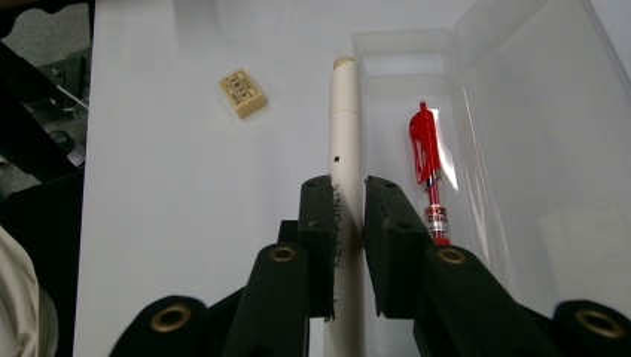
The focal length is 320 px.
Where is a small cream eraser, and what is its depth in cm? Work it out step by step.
Location: (240, 88)
Opposite edges: (228, 101), (255, 84)
Size in pixels = √((255 − 228)² + (101 − 84)²) = 32 px
Actual size ≈ 2.2 cm
Depth = focal length × actual size / size in pixels = 320 × 2.2 / 32 = 22.0 cm
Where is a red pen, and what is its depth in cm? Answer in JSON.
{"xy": [421, 122], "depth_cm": 20.8}
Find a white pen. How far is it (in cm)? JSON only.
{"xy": [344, 339], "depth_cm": 8.0}
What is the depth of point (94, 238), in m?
0.208
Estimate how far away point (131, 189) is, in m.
0.221
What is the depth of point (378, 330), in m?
0.169
